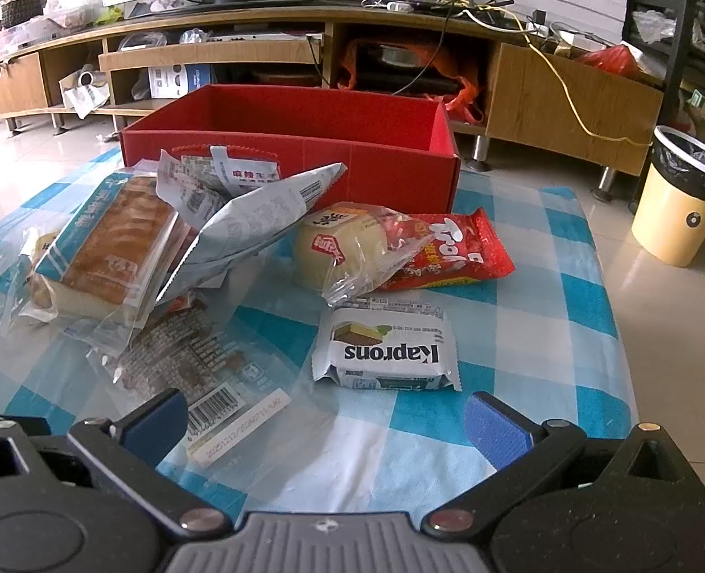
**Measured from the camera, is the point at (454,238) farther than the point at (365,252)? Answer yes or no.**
Yes

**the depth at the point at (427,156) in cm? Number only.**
30

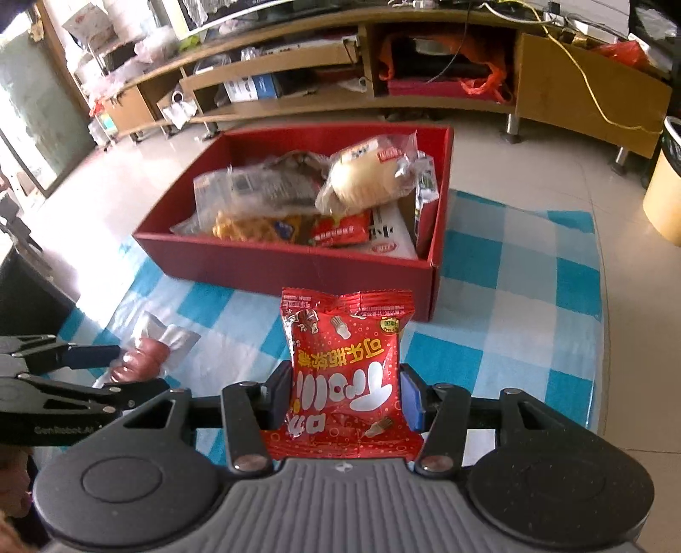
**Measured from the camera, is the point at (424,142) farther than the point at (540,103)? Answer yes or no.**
No

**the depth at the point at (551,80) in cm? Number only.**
50

